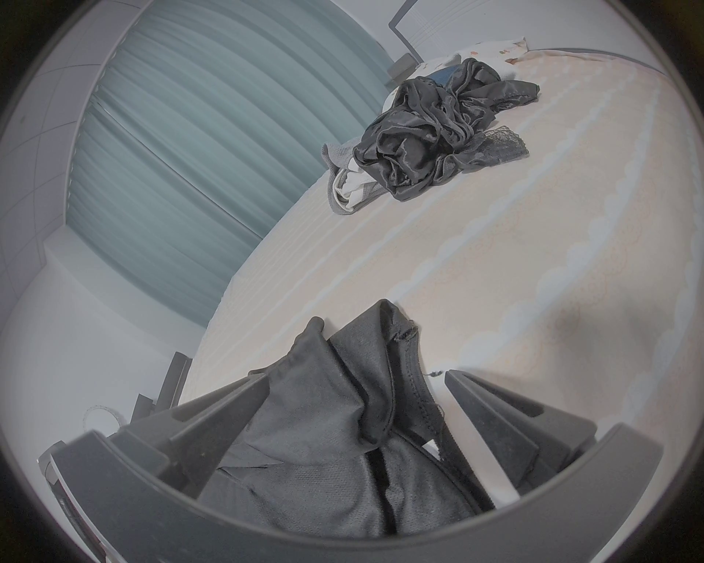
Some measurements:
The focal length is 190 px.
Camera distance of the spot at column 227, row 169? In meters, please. It's roughly 1.113 meters from the lens.
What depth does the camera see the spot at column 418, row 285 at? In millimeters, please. Roughly 146 millimeters.
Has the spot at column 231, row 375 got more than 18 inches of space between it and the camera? no
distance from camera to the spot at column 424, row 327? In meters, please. The depth is 0.124 meters.
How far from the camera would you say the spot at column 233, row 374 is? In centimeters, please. 31.0 centimeters.
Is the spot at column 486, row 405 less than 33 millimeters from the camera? no
